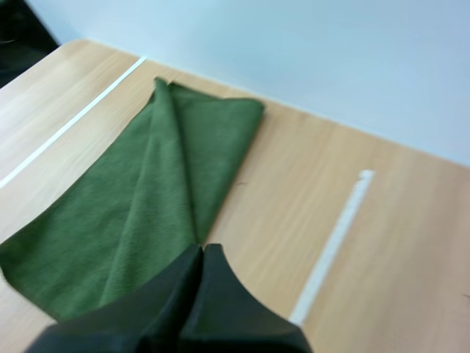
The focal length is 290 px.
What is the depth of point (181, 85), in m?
0.468
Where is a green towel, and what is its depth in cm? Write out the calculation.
Location: (147, 201)
Edges: (41, 308), (238, 98)
Size in pixels = √((238 - 41)² + (308 - 98)²) = 288 px
Real size ≈ 35.1 cm
Distance from the camera = focal length × real size / size in pixels = 290 × 35.1 / 288 = 35.3 cm
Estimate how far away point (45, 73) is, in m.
0.564
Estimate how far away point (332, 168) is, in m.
0.359
